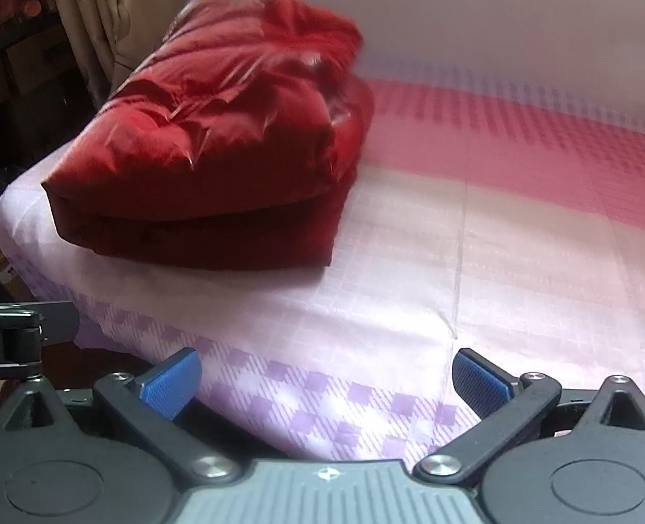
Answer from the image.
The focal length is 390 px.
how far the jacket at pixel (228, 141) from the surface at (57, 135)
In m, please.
1.052

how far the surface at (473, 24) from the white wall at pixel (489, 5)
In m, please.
0.047

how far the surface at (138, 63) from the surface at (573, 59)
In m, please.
0.916

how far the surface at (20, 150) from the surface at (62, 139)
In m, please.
0.148

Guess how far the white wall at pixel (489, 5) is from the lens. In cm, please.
49.2

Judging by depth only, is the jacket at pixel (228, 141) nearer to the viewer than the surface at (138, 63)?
Yes.

